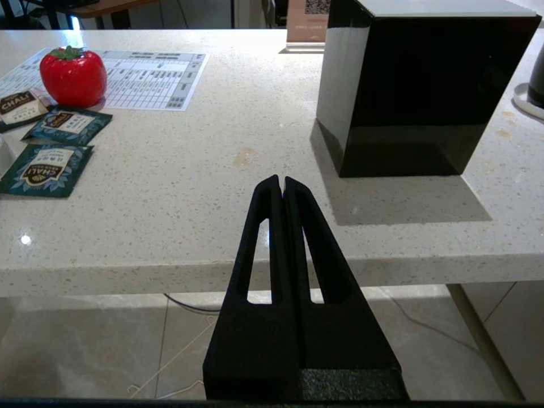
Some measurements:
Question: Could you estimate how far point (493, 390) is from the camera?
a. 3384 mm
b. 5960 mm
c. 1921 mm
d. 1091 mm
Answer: d.

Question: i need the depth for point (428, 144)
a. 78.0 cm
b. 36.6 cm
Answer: b.

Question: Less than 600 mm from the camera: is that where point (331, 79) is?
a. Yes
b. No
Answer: a.

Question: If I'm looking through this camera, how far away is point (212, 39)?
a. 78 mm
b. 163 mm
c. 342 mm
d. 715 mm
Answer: d.

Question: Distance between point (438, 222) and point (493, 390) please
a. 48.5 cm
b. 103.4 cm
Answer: b.

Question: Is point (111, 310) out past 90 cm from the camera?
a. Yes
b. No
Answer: a.

